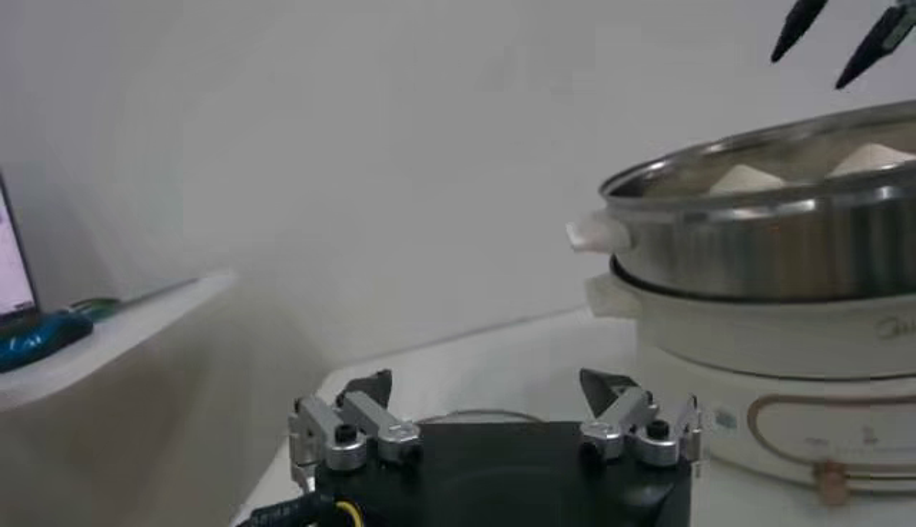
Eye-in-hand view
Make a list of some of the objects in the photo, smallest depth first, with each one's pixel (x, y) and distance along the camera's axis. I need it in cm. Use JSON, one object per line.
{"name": "stainless steel steamer pot", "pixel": [819, 238], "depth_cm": 26.3}
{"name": "white electric cooker", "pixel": [767, 277], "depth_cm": 28.5}
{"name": "blue computer mouse", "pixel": [55, 331], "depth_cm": 44.1}
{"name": "laptop", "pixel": [19, 307], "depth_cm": 66.8}

